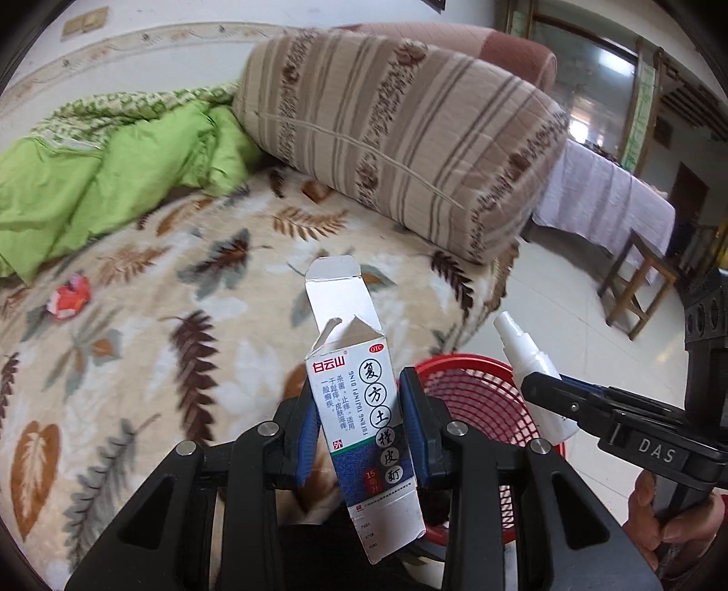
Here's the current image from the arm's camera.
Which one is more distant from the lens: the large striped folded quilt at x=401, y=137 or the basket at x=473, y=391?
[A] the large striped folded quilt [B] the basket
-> [A] the large striped folded quilt
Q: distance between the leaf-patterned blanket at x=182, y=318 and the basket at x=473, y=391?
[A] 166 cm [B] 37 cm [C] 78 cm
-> [B] 37 cm
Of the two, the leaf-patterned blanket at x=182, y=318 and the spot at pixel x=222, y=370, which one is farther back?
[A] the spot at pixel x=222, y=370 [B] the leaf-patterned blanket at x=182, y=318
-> [B] the leaf-patterned blanket at x=182, y=318
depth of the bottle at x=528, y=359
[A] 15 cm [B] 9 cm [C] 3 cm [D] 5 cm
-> [A] 15 cm
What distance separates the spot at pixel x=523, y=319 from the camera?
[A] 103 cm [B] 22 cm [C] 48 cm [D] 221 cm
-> [A] 103 cm
